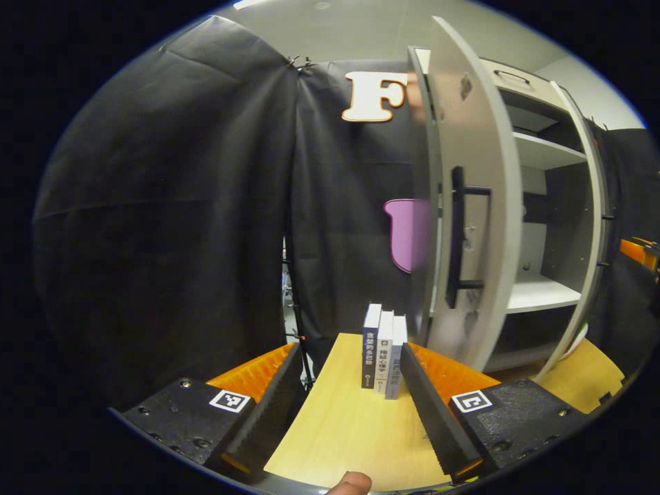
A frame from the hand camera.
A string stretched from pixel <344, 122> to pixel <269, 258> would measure 0.608m.
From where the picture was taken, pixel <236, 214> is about 0.501m away.
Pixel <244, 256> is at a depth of 0.543m.
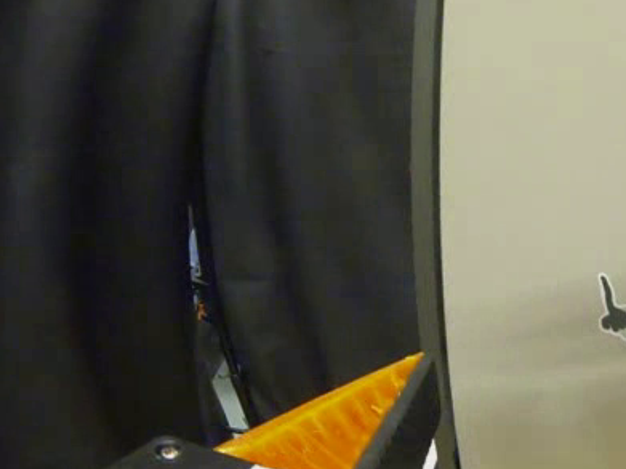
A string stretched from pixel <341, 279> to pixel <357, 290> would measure 0.032m.
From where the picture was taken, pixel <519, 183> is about 0.295m away.
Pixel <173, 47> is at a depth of 0.689m.
